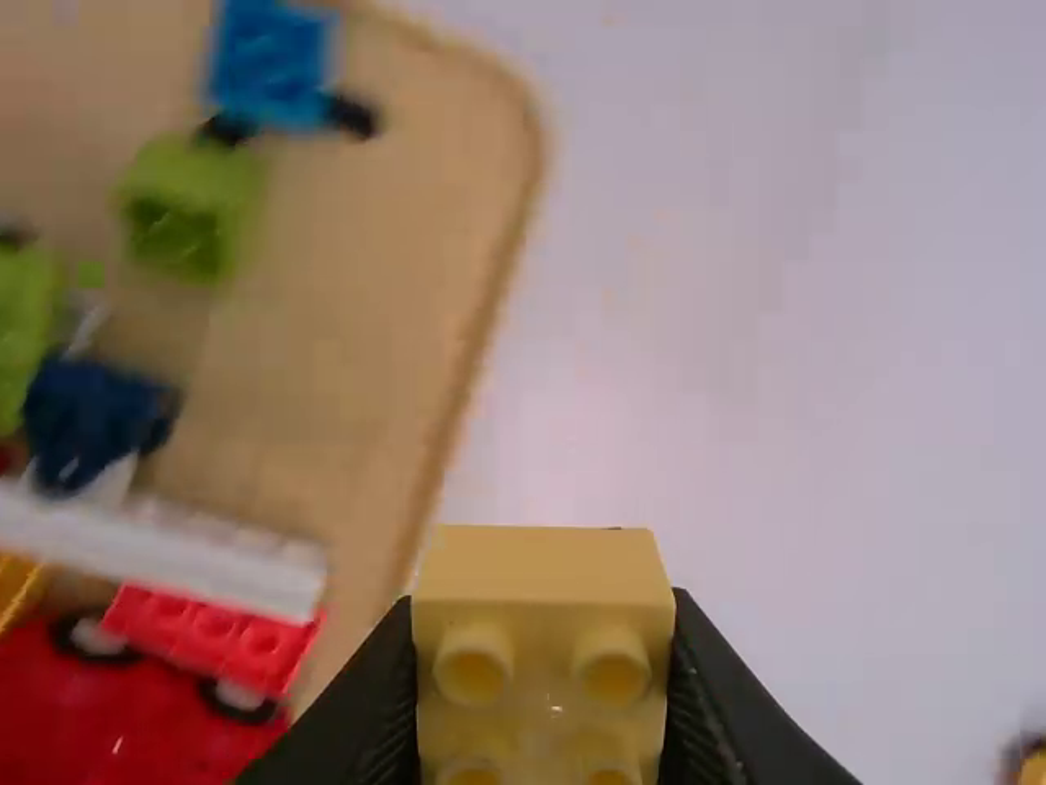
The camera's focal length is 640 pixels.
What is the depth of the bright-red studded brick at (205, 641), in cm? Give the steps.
Physical size ~ 6.4 cm
Opposite edges: (101, 623), (301, 658)
Size in the image = sqrt((301 - 101)**2 + (658 - 623)**2) = 203 px
Depth = focal length * physical size / size in the image = 640 * 6.4 / 203 = 20.2 cm
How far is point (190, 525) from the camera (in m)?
0.198
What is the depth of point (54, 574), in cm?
21.1
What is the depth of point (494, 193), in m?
0.233
